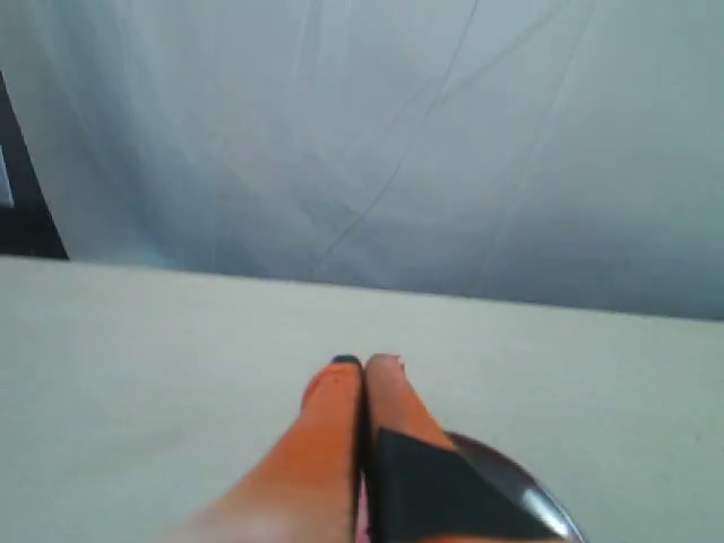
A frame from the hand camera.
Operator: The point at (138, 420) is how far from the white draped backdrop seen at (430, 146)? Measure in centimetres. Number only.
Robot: 47.3
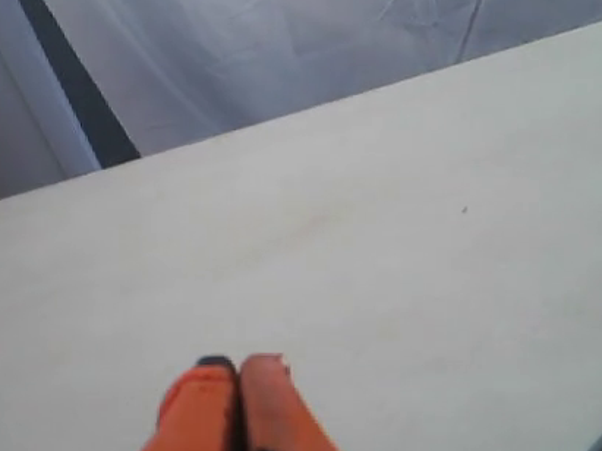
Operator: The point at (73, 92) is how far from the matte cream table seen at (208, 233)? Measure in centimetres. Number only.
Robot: 42.0
